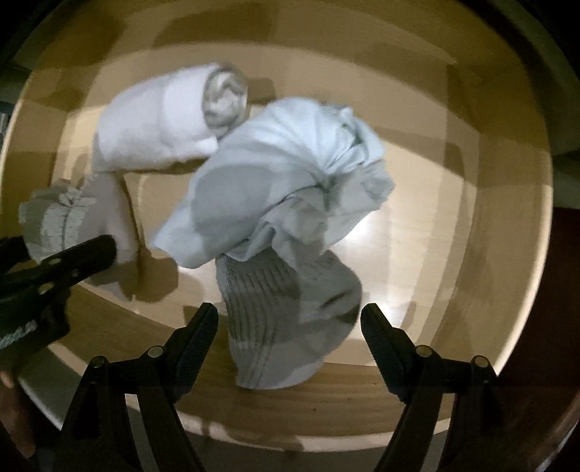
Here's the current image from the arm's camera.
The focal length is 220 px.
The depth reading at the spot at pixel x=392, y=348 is seventy-two millimetres.
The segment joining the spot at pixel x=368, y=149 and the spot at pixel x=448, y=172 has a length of eighty-six millimetres.
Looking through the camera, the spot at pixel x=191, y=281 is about one hundred thirty-nine millimetres away.
